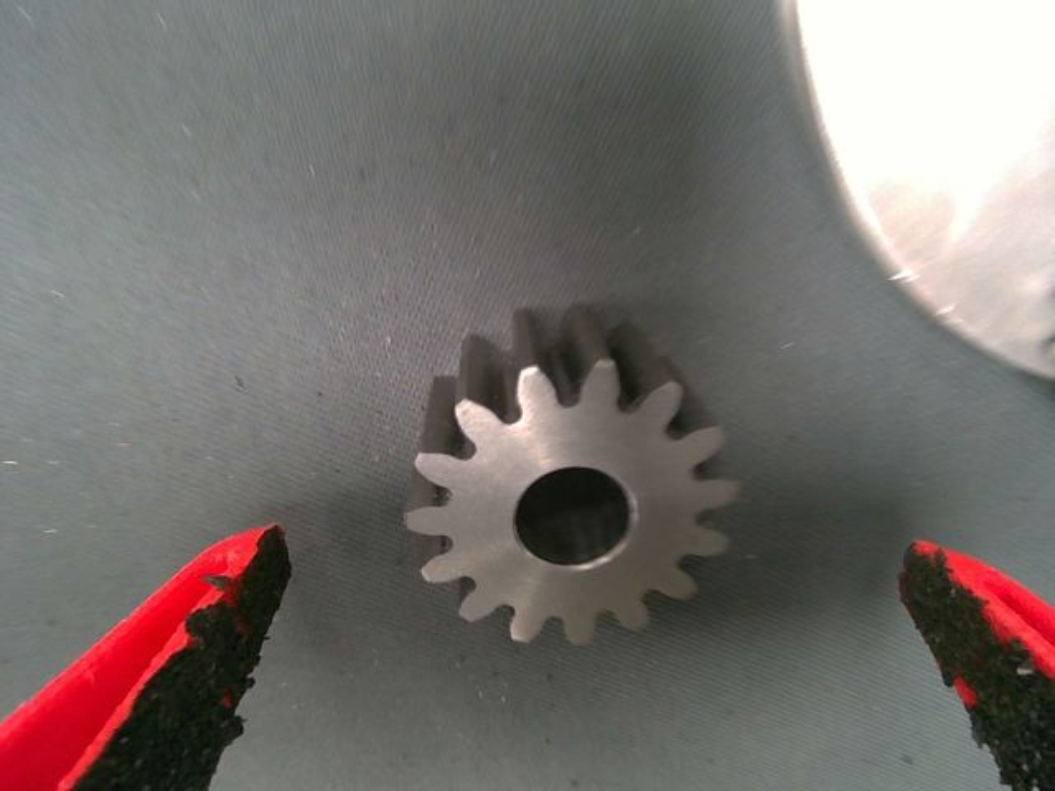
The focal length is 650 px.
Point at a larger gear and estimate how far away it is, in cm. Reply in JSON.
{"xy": [566, 493], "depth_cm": 9.4}
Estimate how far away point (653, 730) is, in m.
0.138
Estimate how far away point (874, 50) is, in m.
0.082
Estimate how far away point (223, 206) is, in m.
0.089
